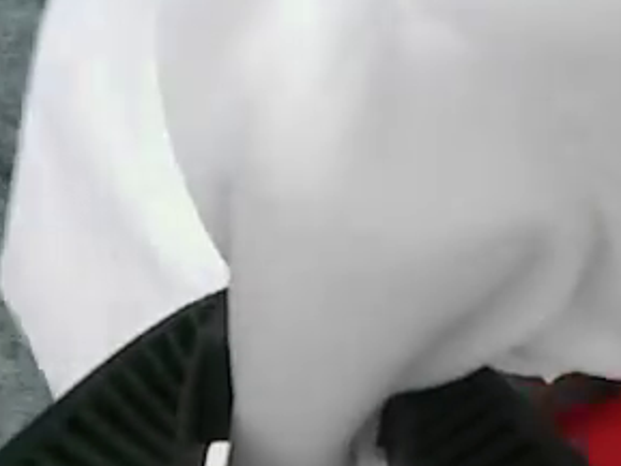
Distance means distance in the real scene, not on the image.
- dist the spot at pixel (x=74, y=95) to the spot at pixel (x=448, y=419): 123 mm
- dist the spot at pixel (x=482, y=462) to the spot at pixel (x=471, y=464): 1 mm
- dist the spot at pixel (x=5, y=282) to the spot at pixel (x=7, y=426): 41 mm
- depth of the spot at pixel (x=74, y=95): 202 mm
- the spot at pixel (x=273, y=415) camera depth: 121 mm
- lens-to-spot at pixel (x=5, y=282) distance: 228 mm
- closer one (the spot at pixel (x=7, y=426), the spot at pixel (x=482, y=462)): The spot at pixel (x=482, y=462)
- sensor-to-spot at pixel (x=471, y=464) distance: 101 mm
